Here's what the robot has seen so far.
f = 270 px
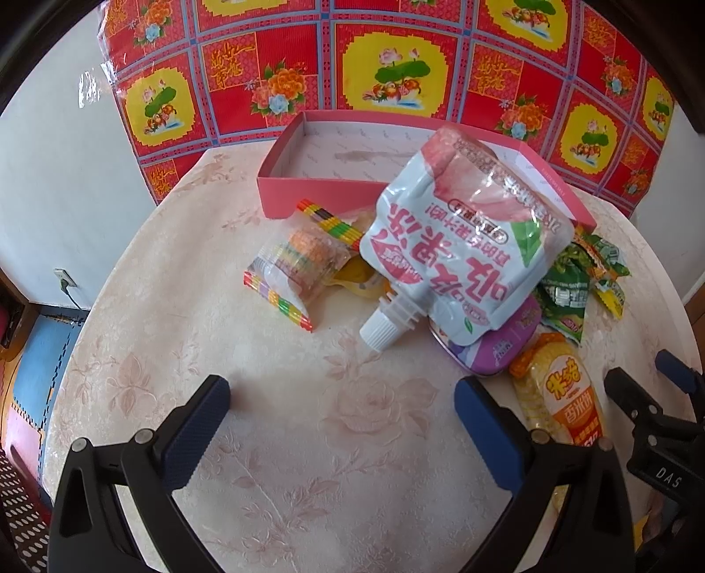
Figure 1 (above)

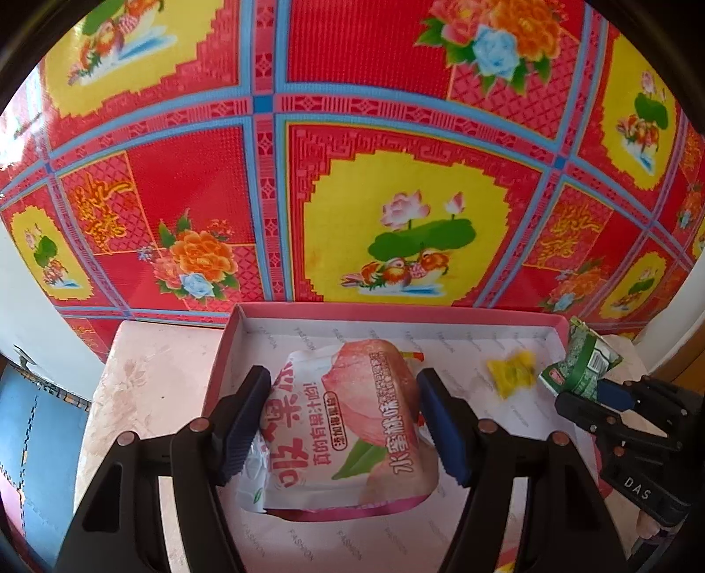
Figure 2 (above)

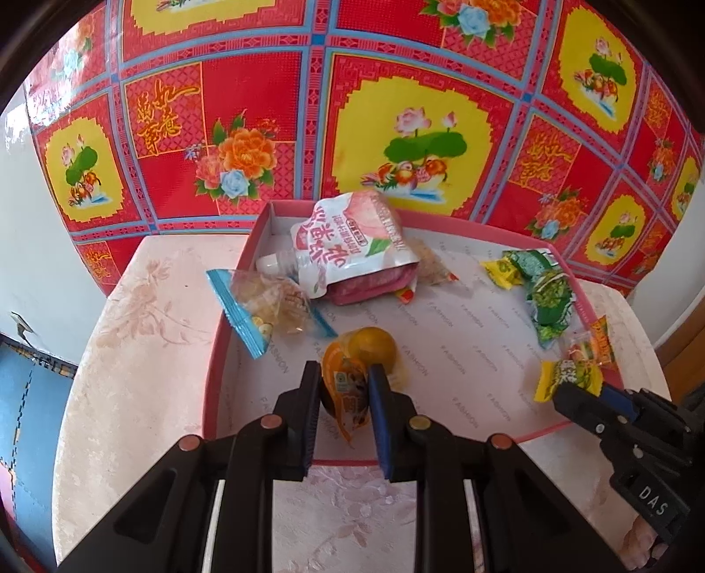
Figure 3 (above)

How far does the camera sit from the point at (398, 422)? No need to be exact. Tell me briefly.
Looks like 80 millimeters.
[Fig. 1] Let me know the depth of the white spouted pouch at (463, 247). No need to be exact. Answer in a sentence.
It's roughly 90 millimeters from the lens.
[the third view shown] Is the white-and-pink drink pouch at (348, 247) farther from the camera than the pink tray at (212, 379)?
Yep
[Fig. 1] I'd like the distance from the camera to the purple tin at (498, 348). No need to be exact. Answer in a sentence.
The camera is 104 millimeters from the purple tin at (498, 348).
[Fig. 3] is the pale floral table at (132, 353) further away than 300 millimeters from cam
Nope
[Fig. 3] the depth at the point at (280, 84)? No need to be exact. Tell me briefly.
Maybe 123 millimeters.
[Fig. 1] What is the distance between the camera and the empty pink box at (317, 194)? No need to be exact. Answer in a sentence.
I'd say 160 millimeters.
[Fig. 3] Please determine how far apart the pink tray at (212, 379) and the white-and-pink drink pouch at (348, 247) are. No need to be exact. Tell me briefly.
Approximately 105 millimeters.
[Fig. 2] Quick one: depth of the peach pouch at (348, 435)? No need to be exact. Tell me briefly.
About 86 millimeters from the camera.
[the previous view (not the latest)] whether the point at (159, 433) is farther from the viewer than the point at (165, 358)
Nope
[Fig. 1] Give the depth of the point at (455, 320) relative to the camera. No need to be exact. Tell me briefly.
Roughly 102 millimeters.
